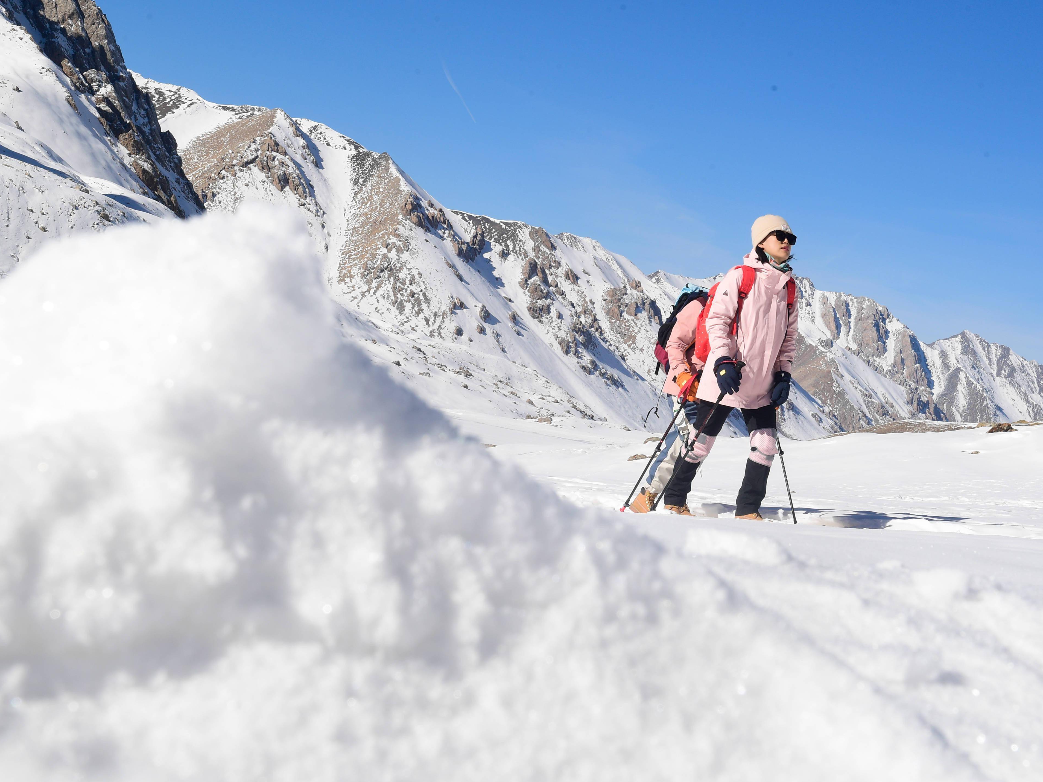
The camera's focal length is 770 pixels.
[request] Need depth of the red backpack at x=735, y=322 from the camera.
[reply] I'd say 4.230 metres.
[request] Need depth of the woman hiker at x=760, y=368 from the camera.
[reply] I'd say 4.182 metres.
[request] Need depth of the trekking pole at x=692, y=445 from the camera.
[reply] I'd say 4.336 metres.
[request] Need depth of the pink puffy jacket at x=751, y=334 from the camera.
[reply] I'd say 4.161 metres.
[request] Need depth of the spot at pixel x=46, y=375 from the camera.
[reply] I'd say 1.551 metres.
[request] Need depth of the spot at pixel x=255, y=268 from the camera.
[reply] I'd say 1.611 metres.
